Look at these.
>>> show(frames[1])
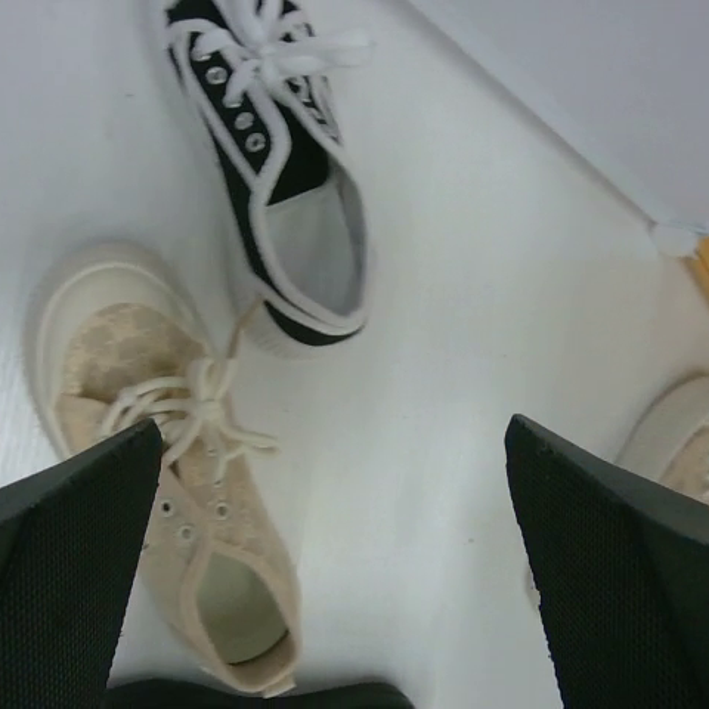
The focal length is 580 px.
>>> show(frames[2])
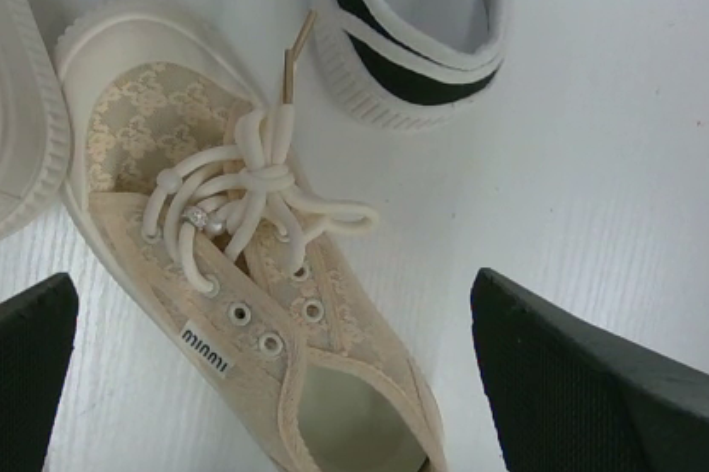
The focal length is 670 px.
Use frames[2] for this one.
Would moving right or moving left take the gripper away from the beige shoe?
right

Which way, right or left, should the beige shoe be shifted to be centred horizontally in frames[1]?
right

